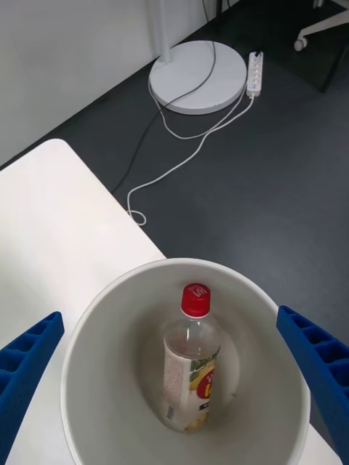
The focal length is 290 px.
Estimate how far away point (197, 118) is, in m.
1.63
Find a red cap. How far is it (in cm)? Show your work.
Location: (196, 301)
Opposite edges: (195, 283), (195, 317)
Size in the image = 317 - 283 = 34 px
Real size ≈ 3.6 cm
Depth = focal length · real size / size in the image = 290 · 3.6 / 34 = 30.7 cm
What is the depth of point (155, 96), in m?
1.72
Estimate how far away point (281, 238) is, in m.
1.28
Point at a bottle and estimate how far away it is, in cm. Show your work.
Location: (192, 347)
Opposite edges: (165, 357), (216, 358)
Size in the image = √((216 - 165)² + (358 - 357)²) = 51 px
Real size ≈ 5.9 cm
Depth = focal length · real size / size in the image = 290 · 5.9 / 51 = 33.5 cm
